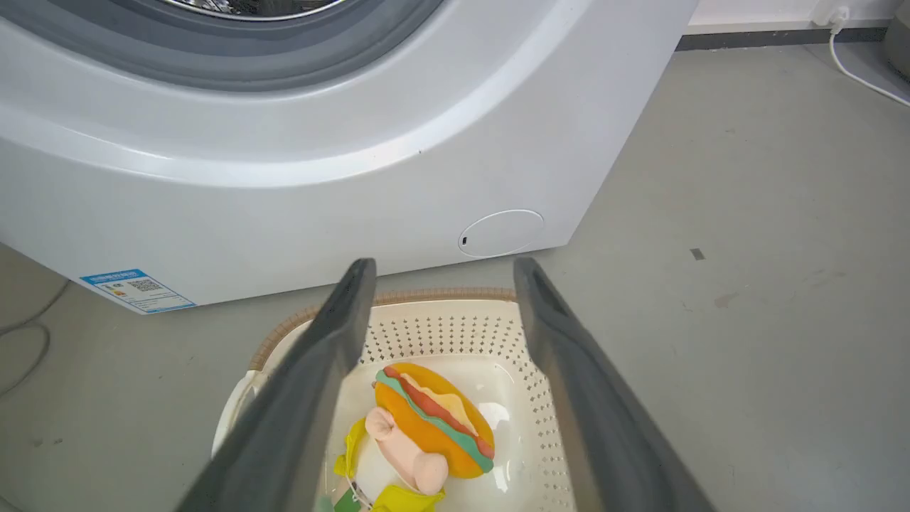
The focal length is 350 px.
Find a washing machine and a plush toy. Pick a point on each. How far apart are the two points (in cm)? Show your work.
Washing machine: pixel (251, 141), depth ≈ 29.0 cm
Plush toy: pixel (418, 443), depth ≈ 33.4 cm
Offset in the image plane ≈ 31.1 cm
Depth offset = 33.4 - 29.0 = 4.4 cm
Total distance = sqrt(offset in the image plane^2 + depth offset^2) = sqrt(31.1^2 + 4.4^2) = 31.4 cm
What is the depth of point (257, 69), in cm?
24.1
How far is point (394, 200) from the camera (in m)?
0.35
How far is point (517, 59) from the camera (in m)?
0.26
